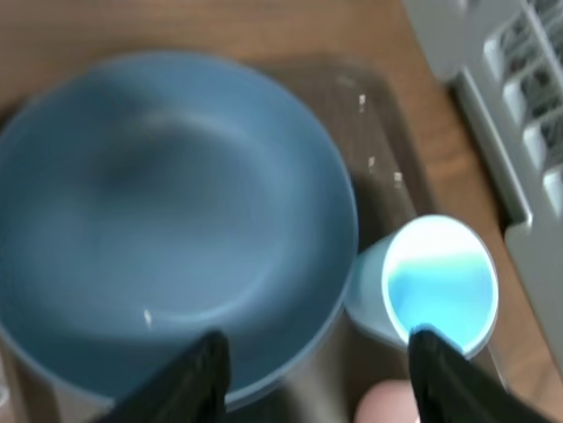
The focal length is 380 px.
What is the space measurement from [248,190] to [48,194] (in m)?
0.122

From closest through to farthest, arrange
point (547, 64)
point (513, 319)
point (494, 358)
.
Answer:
point (547, 64) → point (494, 358) → point (513, 319)

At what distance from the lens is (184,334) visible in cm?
24.4

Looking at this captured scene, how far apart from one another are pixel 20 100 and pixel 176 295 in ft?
0.527

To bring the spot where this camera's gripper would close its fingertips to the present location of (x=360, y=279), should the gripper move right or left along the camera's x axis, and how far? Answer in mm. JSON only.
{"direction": "right", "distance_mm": 42}

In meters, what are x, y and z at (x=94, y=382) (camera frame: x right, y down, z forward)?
(-0.089, 0.082, 0.189)

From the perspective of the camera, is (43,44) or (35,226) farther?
(43,44)

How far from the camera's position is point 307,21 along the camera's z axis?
0.333 meters

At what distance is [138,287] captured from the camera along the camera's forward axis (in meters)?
0.246

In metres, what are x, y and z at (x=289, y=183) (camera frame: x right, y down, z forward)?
(0.006, -0.020, 0.274)

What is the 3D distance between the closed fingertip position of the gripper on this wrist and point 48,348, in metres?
0.166

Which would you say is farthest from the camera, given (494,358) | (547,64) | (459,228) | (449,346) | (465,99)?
(465,99)

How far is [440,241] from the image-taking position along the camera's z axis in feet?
0.755

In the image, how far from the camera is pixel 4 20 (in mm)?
269

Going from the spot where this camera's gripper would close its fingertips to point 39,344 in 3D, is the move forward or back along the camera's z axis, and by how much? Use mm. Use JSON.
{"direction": "forward", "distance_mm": 103}

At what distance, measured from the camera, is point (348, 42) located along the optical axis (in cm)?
33.9

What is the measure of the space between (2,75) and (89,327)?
6.74 inches

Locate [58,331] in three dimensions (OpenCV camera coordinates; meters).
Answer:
(-0.119, 0.064, 0.214)

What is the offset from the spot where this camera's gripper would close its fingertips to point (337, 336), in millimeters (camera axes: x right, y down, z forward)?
(32, 55, 175)

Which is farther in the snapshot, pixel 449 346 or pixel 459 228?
pixel 459 228

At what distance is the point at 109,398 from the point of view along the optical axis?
182 millimetres

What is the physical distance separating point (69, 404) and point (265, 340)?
0.113 m

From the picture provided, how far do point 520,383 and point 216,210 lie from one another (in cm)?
28.7

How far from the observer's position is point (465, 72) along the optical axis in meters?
0.319

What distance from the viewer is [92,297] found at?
9.32 inches

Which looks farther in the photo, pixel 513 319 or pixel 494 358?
pixel 513 319

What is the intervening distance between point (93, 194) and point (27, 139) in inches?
1.90
